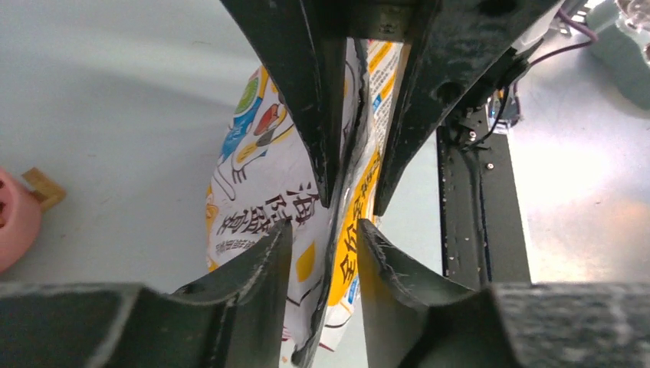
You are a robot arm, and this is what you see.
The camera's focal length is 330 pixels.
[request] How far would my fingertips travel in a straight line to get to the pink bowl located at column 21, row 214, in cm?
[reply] 35.5 cm.
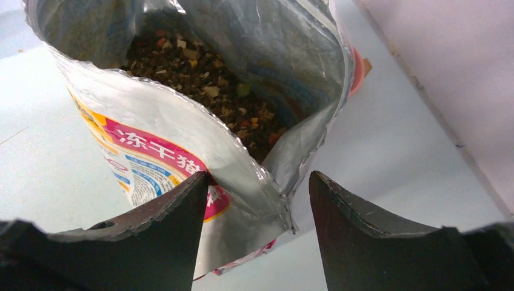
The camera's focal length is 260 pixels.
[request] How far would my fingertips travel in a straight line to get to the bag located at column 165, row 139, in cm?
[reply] 5.4 cm.
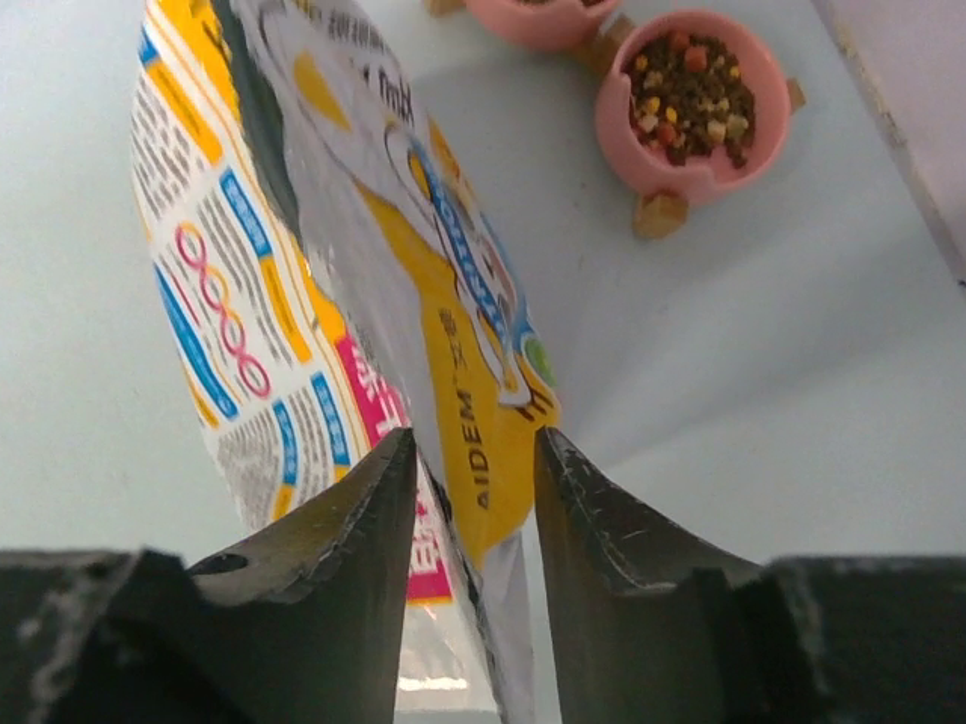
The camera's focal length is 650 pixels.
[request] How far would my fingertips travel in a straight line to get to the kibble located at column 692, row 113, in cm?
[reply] 37.8 cm.
